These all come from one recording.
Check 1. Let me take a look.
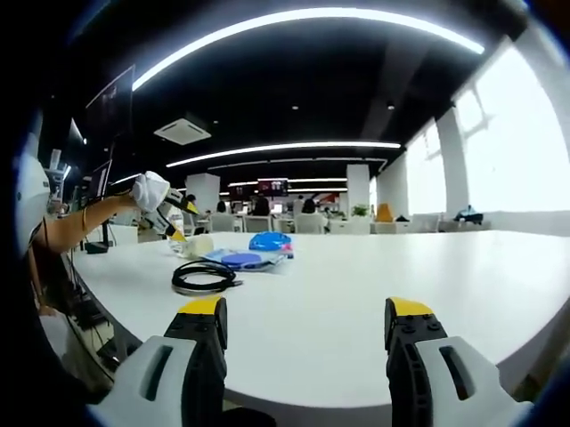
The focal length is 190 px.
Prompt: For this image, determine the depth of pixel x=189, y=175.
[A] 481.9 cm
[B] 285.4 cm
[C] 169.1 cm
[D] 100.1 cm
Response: [A] 481.9 cm

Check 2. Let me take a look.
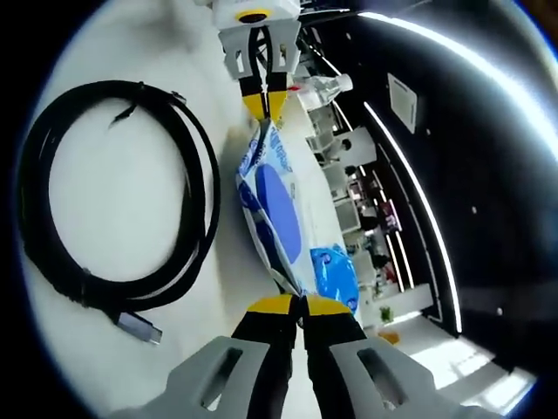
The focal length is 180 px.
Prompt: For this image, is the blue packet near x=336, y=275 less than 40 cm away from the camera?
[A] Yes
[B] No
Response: [A] Yes

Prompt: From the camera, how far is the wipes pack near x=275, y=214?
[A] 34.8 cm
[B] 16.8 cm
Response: [B] 16.8 cm

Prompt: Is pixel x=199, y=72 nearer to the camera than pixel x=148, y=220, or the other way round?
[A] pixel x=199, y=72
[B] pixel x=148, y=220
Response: [B] pixel x=148, y=220

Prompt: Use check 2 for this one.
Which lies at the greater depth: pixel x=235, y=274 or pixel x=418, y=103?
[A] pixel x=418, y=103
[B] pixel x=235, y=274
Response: [A] pixel x=418, y=103

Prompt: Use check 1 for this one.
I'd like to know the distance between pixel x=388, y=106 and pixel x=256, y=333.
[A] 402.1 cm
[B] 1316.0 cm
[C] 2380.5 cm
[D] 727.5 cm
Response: [A] 402.1 cm

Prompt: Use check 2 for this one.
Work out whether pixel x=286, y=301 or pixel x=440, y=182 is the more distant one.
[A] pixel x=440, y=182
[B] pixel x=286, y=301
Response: [A] pixel x=440, y=182

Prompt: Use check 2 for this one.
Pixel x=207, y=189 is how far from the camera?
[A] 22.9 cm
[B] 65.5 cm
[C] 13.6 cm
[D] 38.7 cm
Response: [C] 13.6 cm

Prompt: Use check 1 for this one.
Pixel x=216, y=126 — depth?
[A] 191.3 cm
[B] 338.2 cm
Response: [B] 338.2 cm

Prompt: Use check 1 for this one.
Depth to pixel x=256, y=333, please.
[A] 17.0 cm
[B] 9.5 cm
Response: [A] 17.0 cm

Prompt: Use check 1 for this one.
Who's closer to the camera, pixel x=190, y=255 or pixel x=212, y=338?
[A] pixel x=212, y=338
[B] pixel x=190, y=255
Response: [A] pixel x=212, y=338

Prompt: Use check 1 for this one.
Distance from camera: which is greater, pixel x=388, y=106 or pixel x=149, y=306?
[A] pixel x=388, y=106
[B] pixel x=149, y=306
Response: [A] pixel x=388, y=106

